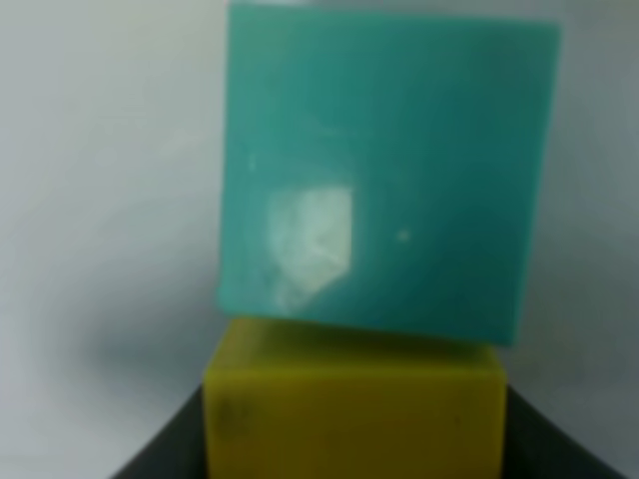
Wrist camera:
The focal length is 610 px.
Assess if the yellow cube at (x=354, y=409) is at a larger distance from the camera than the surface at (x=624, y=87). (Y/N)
N
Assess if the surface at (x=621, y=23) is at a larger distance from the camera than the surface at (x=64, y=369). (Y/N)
N
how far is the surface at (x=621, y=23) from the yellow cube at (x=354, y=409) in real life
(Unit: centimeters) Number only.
9.1
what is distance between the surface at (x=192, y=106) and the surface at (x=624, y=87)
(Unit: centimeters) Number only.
8.9
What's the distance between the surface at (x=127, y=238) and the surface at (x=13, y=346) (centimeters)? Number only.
3.9
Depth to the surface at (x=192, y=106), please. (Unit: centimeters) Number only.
13.0
